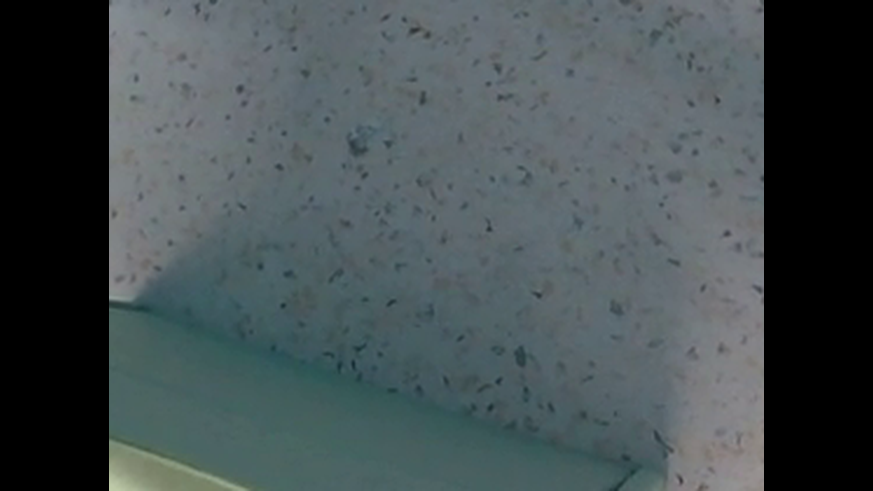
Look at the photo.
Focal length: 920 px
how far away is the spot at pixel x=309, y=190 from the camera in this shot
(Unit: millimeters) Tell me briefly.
Its depth is about 251mm.
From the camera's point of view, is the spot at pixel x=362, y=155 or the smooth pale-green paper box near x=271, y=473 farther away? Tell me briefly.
The spot at pixel x=362, y=155 is further away.
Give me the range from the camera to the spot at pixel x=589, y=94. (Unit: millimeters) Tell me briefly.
233mm.
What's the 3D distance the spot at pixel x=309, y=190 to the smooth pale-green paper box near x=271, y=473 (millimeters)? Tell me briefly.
About 137mm, straight-line.
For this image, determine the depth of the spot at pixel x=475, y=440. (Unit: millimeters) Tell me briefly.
186mm.
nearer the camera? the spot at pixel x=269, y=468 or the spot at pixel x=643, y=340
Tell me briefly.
The spot at pixel x=269, y=468 sits closer.
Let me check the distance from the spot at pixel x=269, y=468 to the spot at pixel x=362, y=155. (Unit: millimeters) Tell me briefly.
They're about 135mm apart.
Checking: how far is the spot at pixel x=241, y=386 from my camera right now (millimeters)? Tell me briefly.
The camera is 178mm from the spot at pixel x=241, y=386.
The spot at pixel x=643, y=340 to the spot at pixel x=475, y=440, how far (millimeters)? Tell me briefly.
Around 56mm.
